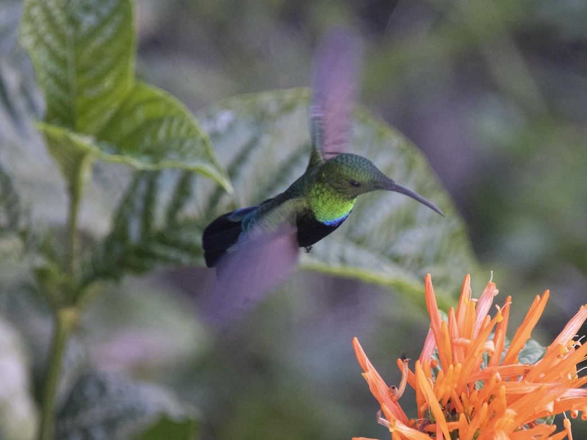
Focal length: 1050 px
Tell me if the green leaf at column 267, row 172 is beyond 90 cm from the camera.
nope
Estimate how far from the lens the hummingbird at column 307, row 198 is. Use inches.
14.3 in
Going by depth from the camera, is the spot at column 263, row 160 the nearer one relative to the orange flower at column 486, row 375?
nope
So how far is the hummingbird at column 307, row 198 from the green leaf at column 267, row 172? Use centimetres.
12.4 cm
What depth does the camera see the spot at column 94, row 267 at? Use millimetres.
457 mm
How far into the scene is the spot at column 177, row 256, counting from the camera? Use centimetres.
44.9 cm
